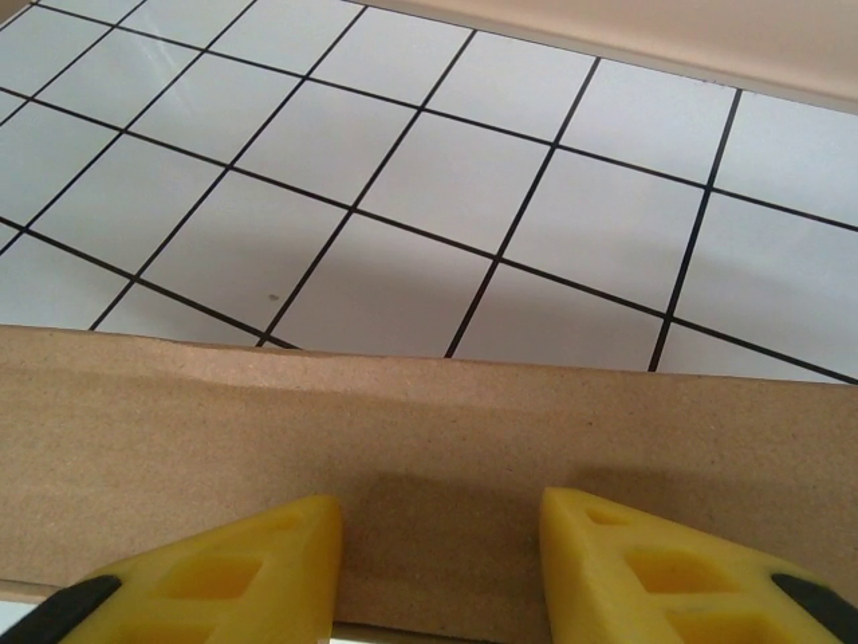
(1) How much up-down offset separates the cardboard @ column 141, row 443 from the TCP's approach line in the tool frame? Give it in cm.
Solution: up by 0.5cm
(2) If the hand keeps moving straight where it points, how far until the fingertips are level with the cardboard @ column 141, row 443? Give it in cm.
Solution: 1.5cm
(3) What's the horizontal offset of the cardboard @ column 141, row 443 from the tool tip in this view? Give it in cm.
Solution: left by 5.9cm
